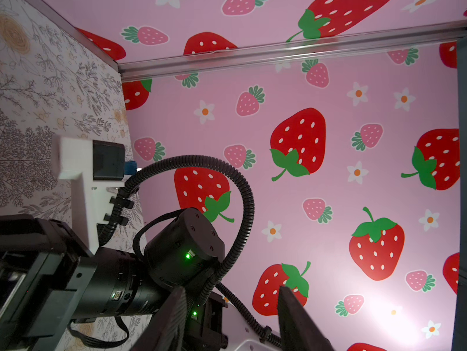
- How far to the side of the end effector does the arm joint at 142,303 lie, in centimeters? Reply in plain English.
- The side-to-side move that centers the gripper on the arm joint at 142,303 is 8.9 centimeters left.
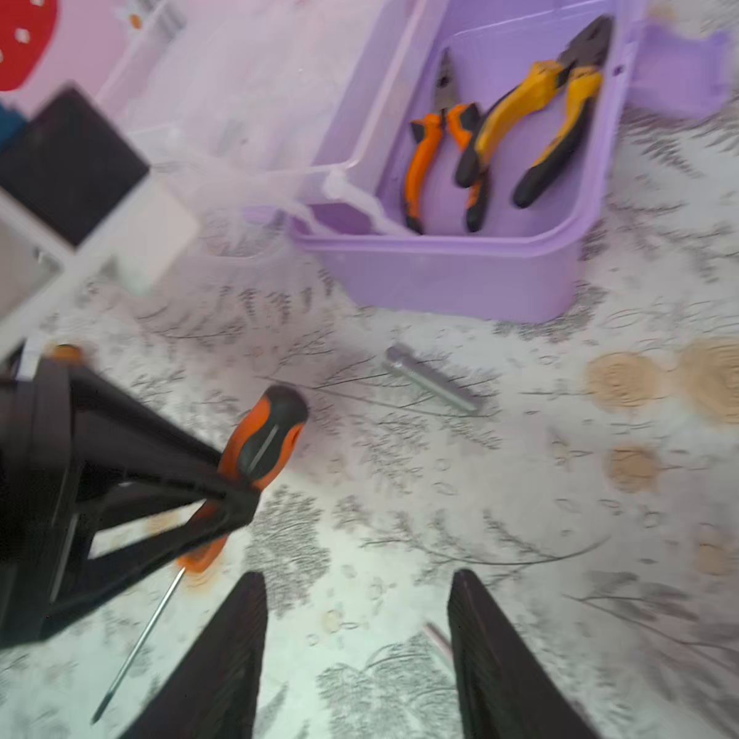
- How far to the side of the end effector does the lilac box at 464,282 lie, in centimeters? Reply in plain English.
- The side-to-side move that centers the gripper on the lilac box at 464,282 is 5.4 centimeters right.
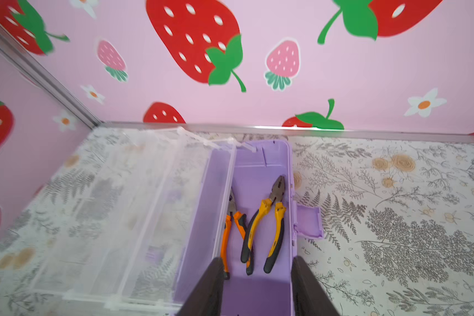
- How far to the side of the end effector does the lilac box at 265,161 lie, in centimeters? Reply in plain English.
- The side-to-side move that centers the gripper on the lilac box at 265,161 is 2.0 centimeters right.
